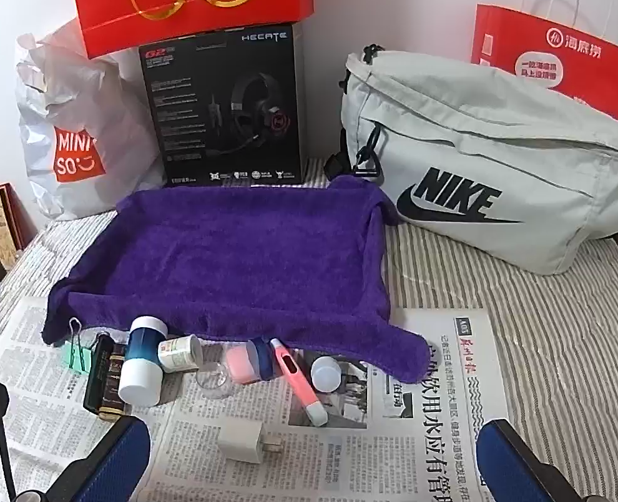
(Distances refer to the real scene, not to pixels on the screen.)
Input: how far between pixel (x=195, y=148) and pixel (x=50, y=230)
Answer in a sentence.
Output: I'd say 28.0 cm.
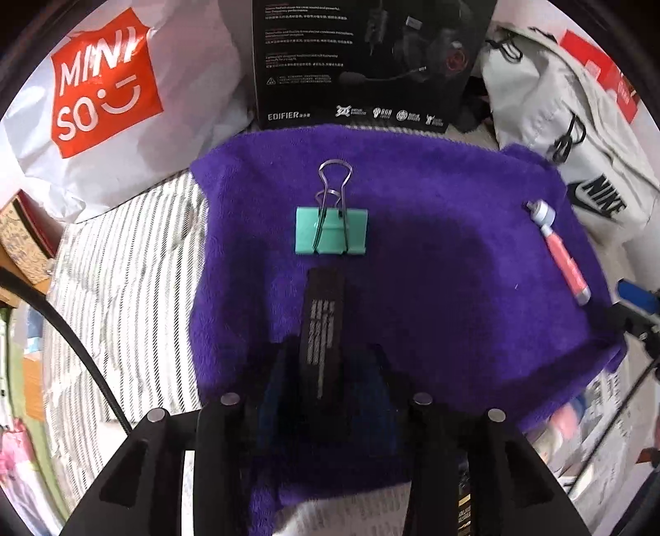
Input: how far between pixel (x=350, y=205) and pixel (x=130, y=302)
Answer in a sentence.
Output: I'd say 16.8 cm.
